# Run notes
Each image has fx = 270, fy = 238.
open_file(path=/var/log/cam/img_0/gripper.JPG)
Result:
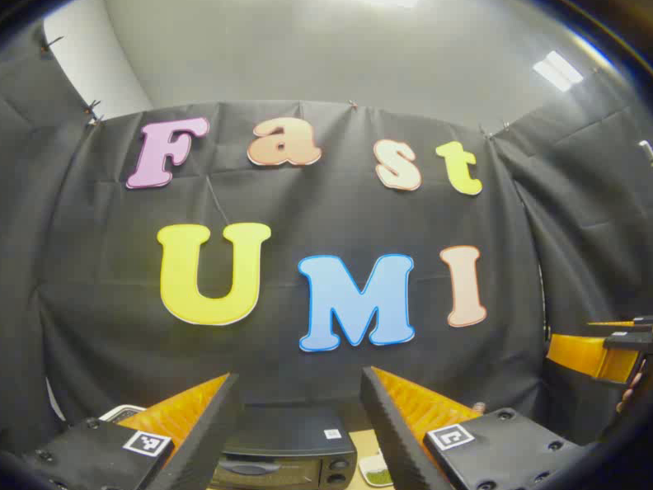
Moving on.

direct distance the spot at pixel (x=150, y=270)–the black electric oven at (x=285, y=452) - 67 cm
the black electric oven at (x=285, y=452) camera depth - 34 cm
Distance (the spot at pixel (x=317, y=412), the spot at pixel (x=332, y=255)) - 51 cm
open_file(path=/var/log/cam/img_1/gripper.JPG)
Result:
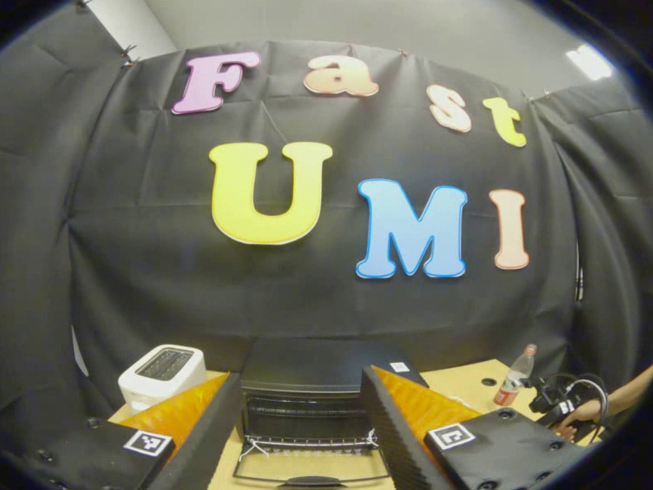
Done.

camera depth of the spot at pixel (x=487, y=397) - 52 cm
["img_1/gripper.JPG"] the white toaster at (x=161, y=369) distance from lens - 41 cm
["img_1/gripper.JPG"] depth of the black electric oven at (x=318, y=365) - 46 cm
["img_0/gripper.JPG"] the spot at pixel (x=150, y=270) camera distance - 66 cm
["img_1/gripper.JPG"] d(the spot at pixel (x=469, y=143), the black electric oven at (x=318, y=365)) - 91 cm
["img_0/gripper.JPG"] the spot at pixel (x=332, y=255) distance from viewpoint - 79 cm
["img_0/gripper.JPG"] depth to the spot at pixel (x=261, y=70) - 190 cm
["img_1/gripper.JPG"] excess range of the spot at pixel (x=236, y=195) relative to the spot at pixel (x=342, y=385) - 30 cm
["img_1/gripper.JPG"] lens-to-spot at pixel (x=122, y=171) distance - 62 cm
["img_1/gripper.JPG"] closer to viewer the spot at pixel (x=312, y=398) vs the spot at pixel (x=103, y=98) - the spot at pixel (x=312, y=398)
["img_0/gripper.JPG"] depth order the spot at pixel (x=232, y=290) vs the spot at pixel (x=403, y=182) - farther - the spot at pixel (x=403, y=182)
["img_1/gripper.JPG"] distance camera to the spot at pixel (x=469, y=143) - 77 cm
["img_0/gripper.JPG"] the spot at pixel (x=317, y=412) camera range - 53 cm
